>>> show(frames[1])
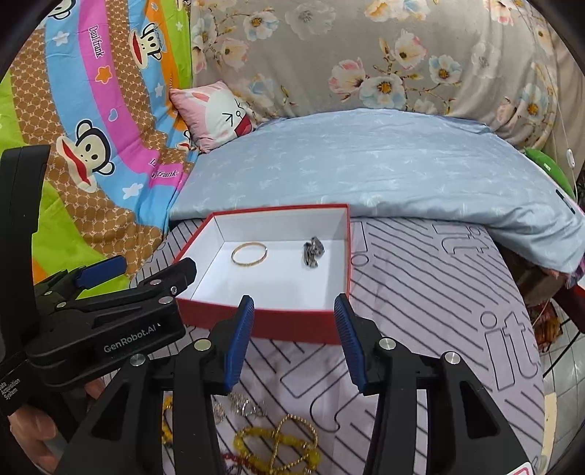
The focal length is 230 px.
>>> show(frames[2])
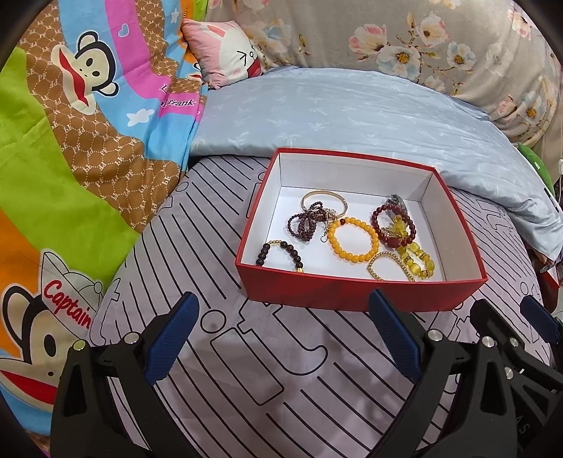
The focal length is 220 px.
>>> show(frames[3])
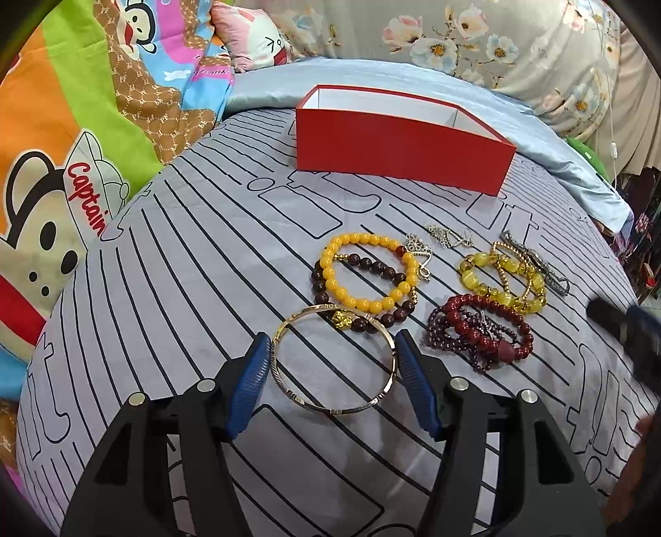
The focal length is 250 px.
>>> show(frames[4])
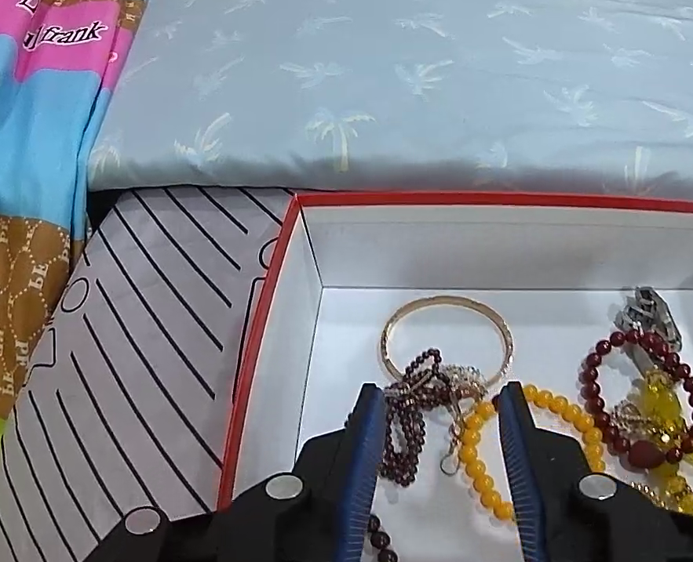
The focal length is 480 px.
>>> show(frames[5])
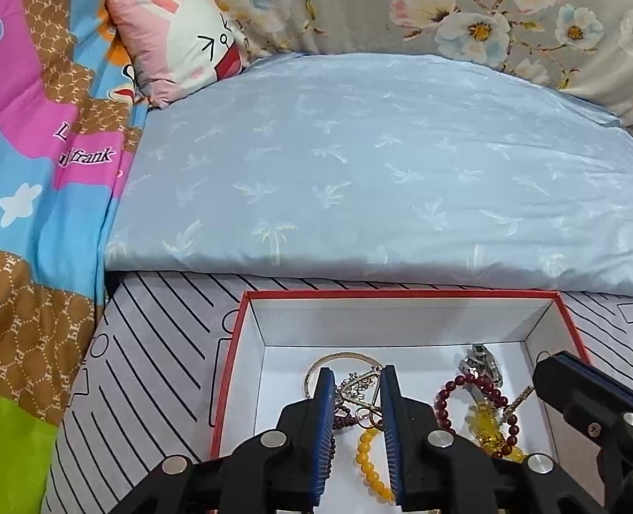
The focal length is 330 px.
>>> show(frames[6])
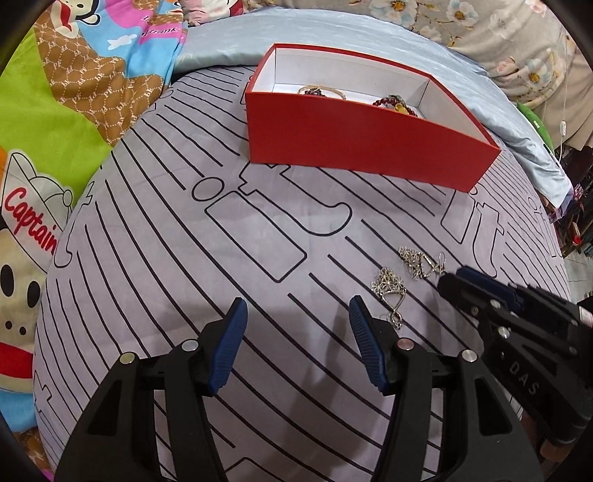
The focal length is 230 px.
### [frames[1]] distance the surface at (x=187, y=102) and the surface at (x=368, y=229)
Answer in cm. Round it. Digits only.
90

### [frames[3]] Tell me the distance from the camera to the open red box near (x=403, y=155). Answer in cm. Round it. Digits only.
22

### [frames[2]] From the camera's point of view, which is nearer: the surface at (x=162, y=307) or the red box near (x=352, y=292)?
red box near (x=352, y=292)

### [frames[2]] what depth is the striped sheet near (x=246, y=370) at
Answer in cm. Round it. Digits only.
16

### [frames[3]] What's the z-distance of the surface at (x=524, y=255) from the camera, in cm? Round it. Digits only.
18

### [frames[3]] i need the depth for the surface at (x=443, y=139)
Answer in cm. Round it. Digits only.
20

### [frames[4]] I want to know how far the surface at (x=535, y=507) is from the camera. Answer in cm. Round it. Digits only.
7

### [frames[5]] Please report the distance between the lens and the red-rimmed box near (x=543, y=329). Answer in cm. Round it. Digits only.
21

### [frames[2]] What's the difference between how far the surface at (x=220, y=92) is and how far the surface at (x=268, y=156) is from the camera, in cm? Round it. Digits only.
25

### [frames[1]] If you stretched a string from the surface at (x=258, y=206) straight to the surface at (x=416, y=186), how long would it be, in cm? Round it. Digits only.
31

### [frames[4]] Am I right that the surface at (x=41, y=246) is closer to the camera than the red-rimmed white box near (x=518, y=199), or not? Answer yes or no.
No

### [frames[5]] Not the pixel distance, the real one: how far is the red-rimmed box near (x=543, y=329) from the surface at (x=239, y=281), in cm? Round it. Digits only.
27

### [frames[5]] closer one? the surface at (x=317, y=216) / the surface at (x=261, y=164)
surface at (x=317, y=216)

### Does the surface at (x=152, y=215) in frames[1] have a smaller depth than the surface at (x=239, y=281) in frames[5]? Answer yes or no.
No

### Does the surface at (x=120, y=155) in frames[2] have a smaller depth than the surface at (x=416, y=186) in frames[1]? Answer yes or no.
Yes

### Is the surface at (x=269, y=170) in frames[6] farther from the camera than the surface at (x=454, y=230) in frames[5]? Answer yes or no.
No

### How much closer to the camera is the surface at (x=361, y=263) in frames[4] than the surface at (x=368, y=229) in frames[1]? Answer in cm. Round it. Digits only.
13

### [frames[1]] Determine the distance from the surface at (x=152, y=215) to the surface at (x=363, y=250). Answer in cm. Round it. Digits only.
48

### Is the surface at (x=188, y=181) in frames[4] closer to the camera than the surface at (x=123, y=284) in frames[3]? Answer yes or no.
No

